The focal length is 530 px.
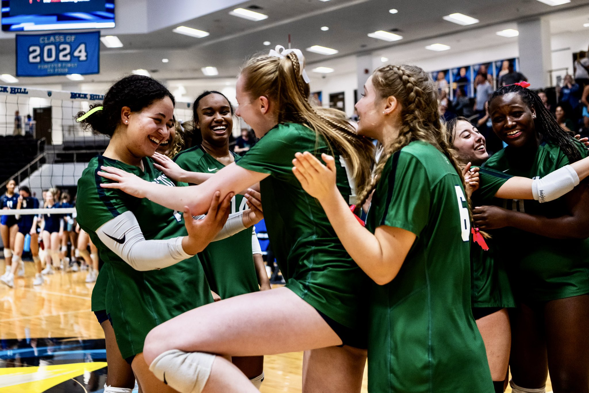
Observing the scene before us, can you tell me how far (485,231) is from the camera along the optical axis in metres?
2.41

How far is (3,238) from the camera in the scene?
9.89m

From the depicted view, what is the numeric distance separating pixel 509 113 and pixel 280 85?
1214mm

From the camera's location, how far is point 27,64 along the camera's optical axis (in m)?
10.8

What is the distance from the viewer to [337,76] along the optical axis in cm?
2152

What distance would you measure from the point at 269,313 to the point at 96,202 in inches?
30.0

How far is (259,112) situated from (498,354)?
4.75ft

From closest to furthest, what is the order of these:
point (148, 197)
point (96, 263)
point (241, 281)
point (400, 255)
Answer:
point (400, 255) → point (148, 197) → point (241, 281) → point (96, 263)

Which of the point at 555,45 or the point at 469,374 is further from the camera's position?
the point at 555,45

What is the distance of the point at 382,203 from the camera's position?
159 centimetres

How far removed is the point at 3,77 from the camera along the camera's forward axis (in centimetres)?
1945

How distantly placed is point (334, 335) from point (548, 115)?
1.61m

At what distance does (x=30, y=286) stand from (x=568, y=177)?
29.3 feet

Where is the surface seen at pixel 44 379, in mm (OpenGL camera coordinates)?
(-1850, -1352, -3945)

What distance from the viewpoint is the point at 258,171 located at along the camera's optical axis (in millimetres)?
1636

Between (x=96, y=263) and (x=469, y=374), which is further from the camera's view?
(x=96, y=263)

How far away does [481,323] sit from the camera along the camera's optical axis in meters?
2.30

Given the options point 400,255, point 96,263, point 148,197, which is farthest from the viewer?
point 96,263

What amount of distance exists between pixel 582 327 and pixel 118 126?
6.73 feet

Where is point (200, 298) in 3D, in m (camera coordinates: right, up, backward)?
(-0.36, -0.39, -2.04)

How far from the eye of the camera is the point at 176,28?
14883 millimetres

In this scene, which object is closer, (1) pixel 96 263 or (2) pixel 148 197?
(2) pixel 148 197

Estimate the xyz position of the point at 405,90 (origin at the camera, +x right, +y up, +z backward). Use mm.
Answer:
(350, 336, -1688)
